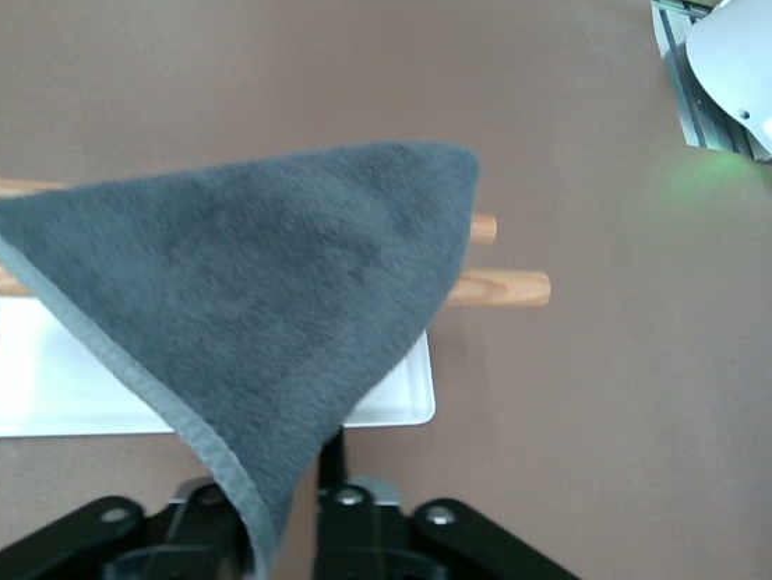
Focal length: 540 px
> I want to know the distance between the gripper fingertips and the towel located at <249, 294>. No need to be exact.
0.05 meters
